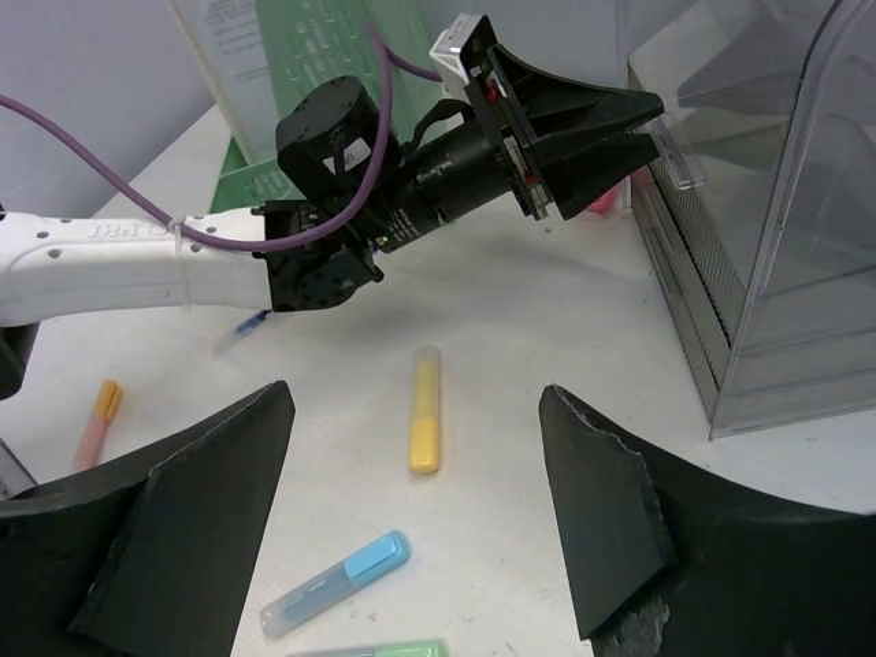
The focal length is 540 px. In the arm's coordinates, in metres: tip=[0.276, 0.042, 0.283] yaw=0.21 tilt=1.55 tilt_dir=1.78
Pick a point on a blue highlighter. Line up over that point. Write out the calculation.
Blue highlighter: at (388, 553)
Going straight down, the gripper lands at: (540, 600)
Error right in the image ~ -0.103 m
Error up in the image ~ 0.034 m
Image right, in the arm's axes = (cos(yaw), sin(yaw)) = (cos(0.21), sin(0.21)) = (0.978, 0.208)
Image up, in the arm's axes = (-sin(yaw), cos(yaw)) = (-0.208, 0.978)
Move = error right * image right + error up * image up = -0.103 * (0.978, 0.208) + 0.034 * (-0.208, 0.978) = (-0.108, 0.012) m
Target = tip + move = (0.276, 0.042) + (-0.108, 0.012) = (0.168, 0.054) m
Distance to move = sqrt((-0.108)**2 + 0.012**2) = 0.109 m
Lined up before the move (within 0.02 m)? 0.109 >= 0.02, so no
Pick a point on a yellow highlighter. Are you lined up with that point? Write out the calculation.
Yellow highlighter: at (424, 457)
Going straight down, the gripper lands at: (540, 600)
Error right in the image ~ -0.076 m
Error up in the image ~ 0.103 m
Image right, in the arm's axes = (cos(yaw), sin(yaw)) = (cos(0.21), sin(0.21)) = (0.978, 0.208)
Image up, in the arm's axes = (-sin(yaw), cos(yaw)) = (-0.208, 0.978)
Move = error right * image right + error up * image up = -0.076 * (0.978, 0.208) + 0.103 * (-0.208, 0.978) = (-0.096, 0.085) m
Target = tip + move = (0.276, 0.042) + (-0.096, 0.085) = (0.180, 0.127) m
Distance to move = sqrt((-0.096)**2 + 0.085**2) = 0.128 m
Lined up (within 0.02 m)? 0.128 >= 0.02, so no
